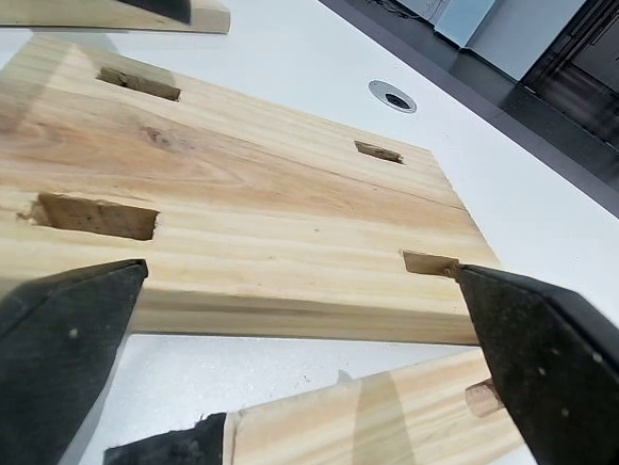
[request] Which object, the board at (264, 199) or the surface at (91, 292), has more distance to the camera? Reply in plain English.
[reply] Between the surface at (91, 292) and the board at (264, 199), the one that lies farther from the camera is the board at (264, 199).
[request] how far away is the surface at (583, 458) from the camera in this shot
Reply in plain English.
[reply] The surface at (583, 458) is at a depth of 5.1 cm.
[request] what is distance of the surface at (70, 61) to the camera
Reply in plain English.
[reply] In this image, the depth of the surface at (70, 61) is roughly 15.1 cm.
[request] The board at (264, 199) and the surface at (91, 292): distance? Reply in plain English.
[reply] The surface at (91, 292) lies at a distance from the board at (264, 199) of about 7.7 cm.
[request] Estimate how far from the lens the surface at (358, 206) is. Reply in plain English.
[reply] In this image, the depth of the surface at (358, 206) is roughly 15.9 cm.
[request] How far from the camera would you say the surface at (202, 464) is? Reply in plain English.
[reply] The distance between the lens and the surface at (202, 464) is 7.9 cm.
